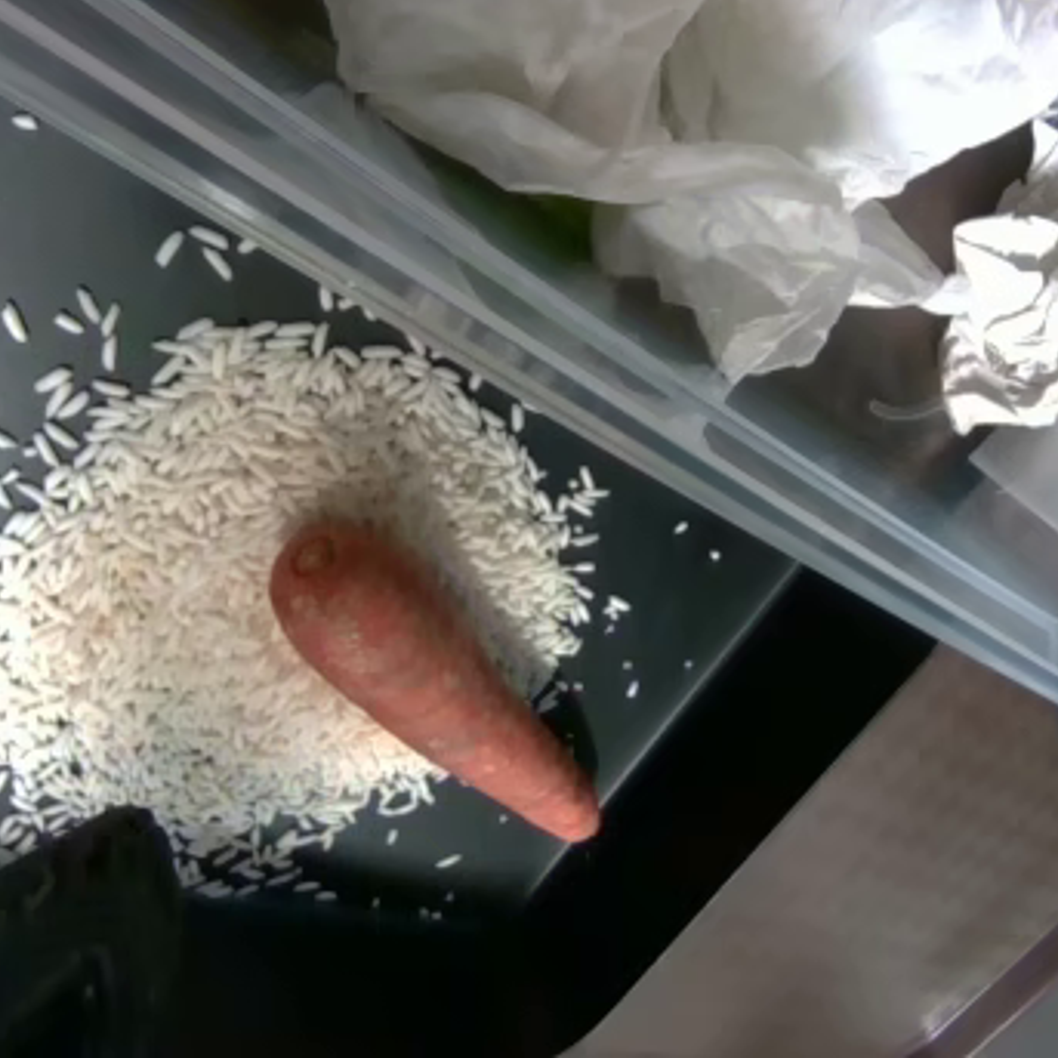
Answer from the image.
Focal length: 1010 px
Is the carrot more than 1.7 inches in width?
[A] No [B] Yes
[A] No

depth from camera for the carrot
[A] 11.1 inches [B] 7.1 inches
[B] 7.1 inches

